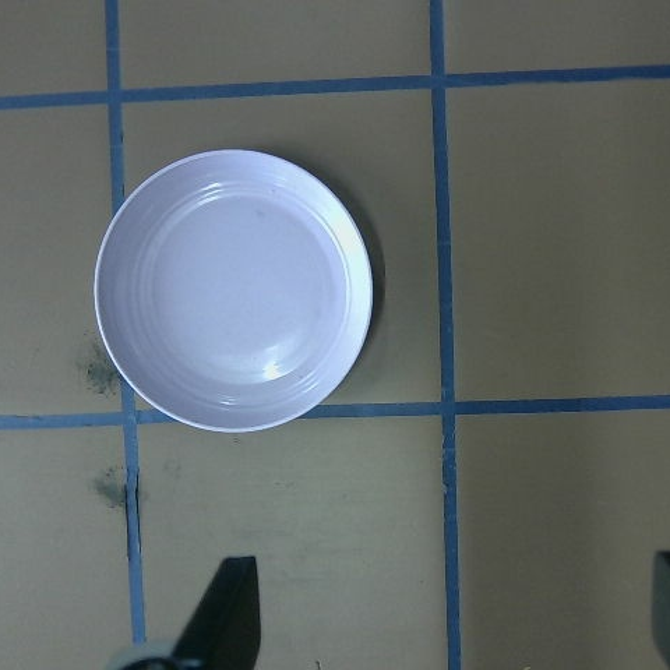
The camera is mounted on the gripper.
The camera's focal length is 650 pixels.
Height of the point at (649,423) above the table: 0 cm
